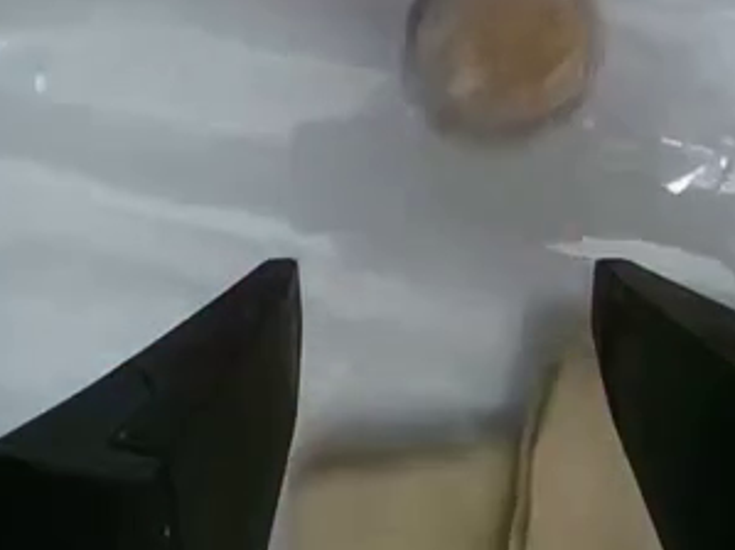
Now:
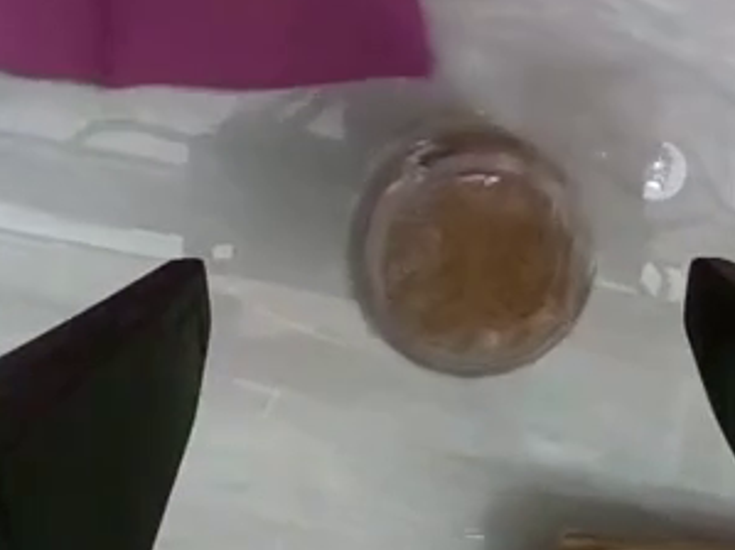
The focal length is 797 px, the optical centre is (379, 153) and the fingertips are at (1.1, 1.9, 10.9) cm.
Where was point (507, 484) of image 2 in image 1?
[538, 305]
